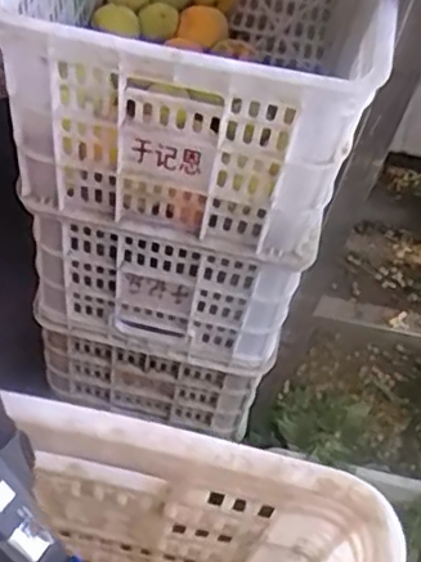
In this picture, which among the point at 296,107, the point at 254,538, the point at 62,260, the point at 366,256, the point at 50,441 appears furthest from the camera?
the point at 366,256

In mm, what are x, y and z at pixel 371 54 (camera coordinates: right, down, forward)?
(136, -193, 667)

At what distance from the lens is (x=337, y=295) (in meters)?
1.17

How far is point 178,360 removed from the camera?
1.10m

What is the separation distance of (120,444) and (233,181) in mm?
377

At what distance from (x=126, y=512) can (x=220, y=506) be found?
7.6 cm

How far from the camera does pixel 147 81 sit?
0.66 metres

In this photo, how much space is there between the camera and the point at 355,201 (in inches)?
48.79

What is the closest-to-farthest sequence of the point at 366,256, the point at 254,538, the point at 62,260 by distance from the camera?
the point at 254,538
the point at 62,260
the point at 366,256

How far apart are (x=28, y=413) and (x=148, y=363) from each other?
67.6 cm

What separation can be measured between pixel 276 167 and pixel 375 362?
37.04 inches

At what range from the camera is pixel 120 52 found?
2.062 ft

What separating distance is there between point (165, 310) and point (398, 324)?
0.35m

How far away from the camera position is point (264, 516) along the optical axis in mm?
503

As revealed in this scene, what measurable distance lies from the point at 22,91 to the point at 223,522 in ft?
1.43

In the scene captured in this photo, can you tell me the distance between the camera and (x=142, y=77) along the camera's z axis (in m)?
0.66

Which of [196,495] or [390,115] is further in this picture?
[390,115]

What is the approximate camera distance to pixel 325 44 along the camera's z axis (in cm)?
100.8

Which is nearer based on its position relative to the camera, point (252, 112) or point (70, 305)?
point (252, 112)

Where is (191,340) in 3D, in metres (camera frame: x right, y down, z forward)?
(-0.027, 0.080, 1.052)

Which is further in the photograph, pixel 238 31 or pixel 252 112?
pixel 238 31

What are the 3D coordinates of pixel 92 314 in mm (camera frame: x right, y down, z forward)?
(-161, 46, 1052)

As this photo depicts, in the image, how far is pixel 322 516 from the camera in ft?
1.56
